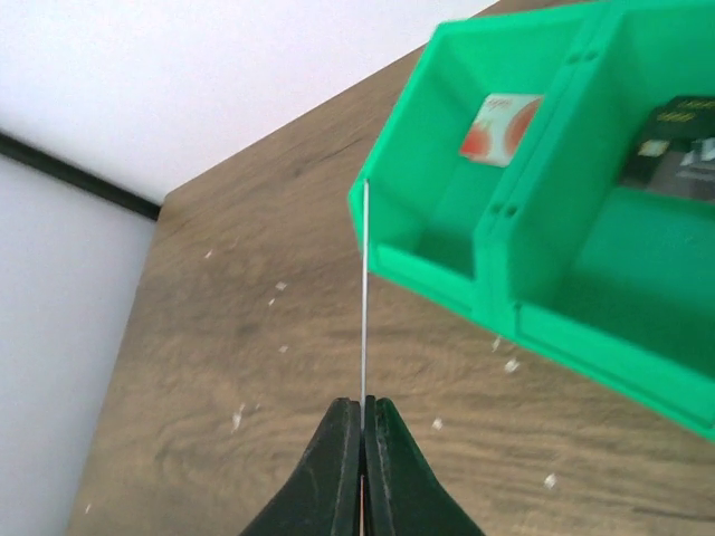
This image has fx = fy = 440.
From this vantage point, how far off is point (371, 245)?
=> 32.3cm
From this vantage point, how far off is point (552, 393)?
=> 25.0cm
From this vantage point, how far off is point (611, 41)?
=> 21.5cm
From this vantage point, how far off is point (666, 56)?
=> 22.8cm
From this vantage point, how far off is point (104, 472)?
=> 57.5cm
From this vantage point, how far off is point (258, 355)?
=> 44.3cm
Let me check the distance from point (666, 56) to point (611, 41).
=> 3.9cm
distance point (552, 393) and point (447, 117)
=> 21.0cm
